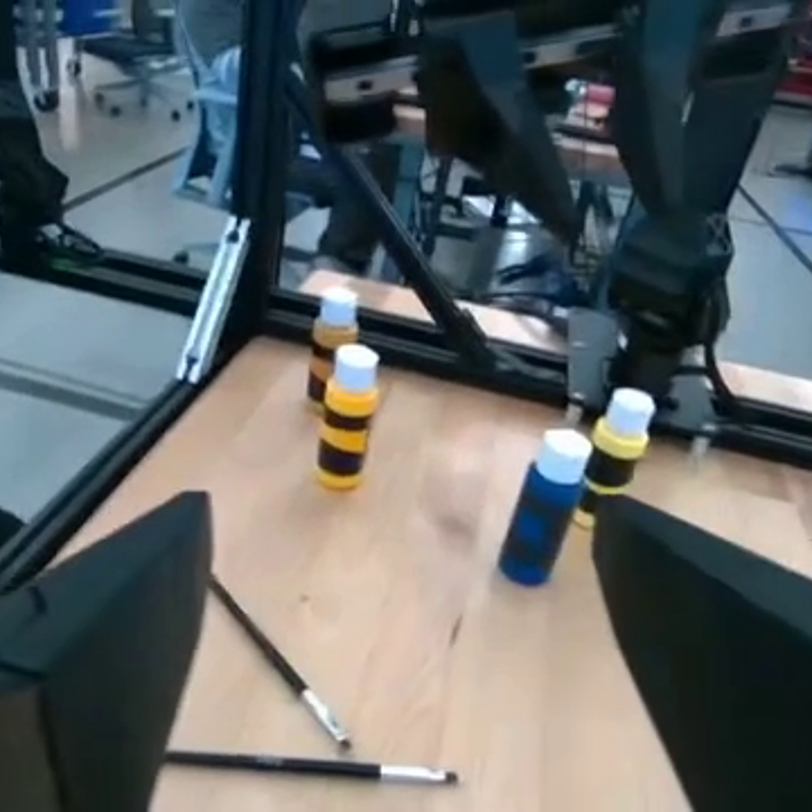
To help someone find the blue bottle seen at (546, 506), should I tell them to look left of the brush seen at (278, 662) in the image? No
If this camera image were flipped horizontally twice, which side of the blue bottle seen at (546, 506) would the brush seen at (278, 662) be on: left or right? Left
